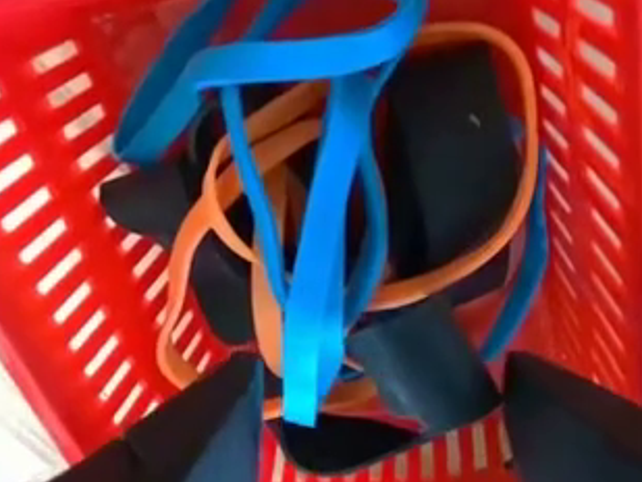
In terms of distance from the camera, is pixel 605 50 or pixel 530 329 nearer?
pixel 605 50

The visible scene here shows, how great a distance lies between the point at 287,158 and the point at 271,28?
0.02 metres

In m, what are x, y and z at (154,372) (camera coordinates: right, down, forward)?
(-0.039, 0.031, 0.158)

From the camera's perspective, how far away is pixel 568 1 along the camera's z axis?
0.10 metres

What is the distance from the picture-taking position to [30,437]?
22.5cm

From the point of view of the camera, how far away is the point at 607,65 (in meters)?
0.09

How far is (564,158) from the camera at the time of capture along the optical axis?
126 mm

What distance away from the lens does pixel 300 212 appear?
0.13 meters

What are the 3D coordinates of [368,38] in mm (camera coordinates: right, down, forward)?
(8, -32, 107)

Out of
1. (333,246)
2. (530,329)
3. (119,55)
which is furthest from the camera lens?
(530,329)

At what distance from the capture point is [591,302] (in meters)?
0.13

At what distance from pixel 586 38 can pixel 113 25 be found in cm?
9.6

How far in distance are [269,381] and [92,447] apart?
0.04m

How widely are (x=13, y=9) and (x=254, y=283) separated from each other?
65 mm

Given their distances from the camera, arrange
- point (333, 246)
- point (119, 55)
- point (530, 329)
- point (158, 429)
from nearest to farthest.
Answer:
point (158, 429) → point (333, 246) → point (119, 55) → point (530, 329)

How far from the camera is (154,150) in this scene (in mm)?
141

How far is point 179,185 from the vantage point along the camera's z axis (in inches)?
5.28

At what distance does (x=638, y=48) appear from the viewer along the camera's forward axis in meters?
0.08

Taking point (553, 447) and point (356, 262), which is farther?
point (356, 262)

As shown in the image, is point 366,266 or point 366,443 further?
point 366,443

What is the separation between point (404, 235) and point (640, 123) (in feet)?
0.18

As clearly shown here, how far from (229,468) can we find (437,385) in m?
0.05

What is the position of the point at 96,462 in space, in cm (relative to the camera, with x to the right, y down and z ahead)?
(-2.3, 2.2, 6.8)
